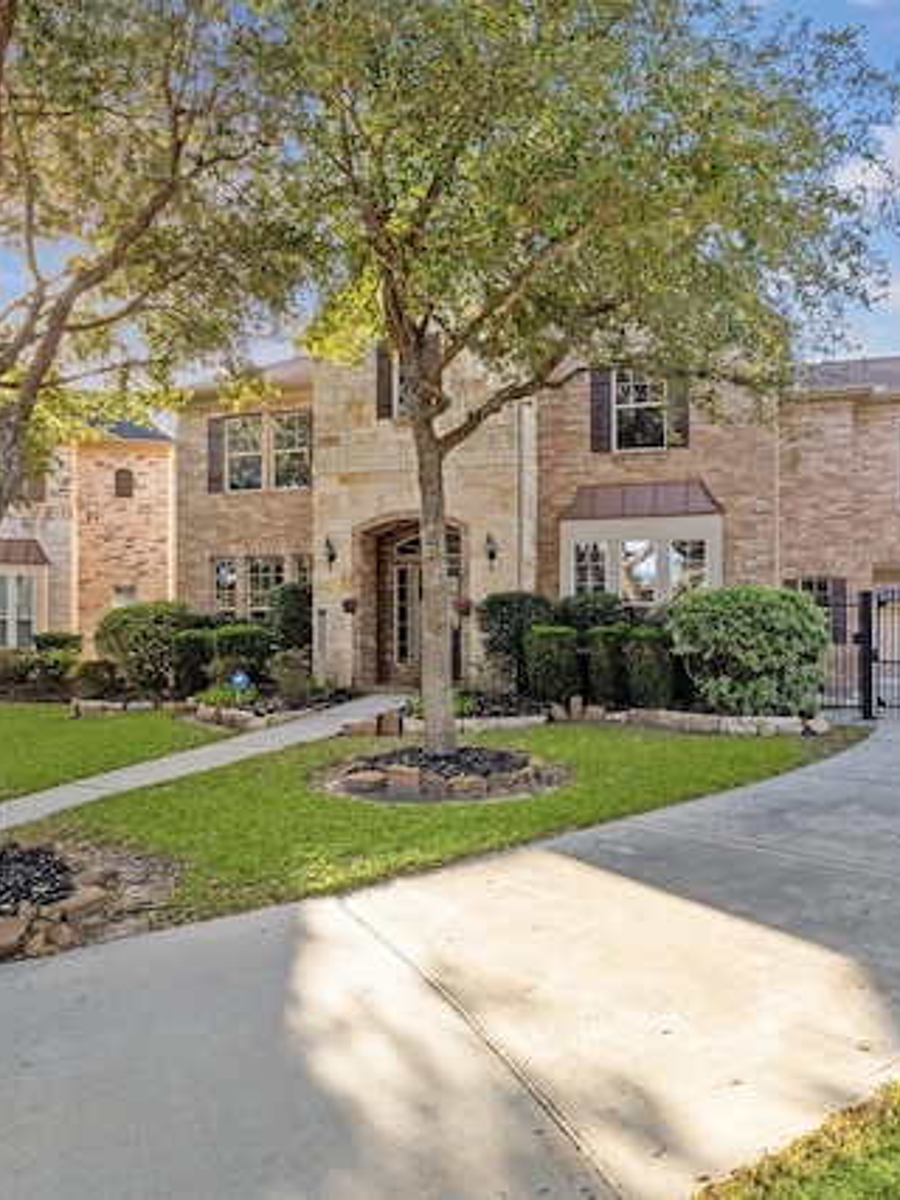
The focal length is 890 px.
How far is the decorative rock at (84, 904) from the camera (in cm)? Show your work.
Edges: (63, 920), (106, 890)
True span ≈ 29.1 cm
Span in pixels = sqrt((106 - 63)^2 + (920 - 890)^2) = 52 px
Depth = focal length * true span / span in pixels = 890 * 29.1 / 52 = 498.1 cm
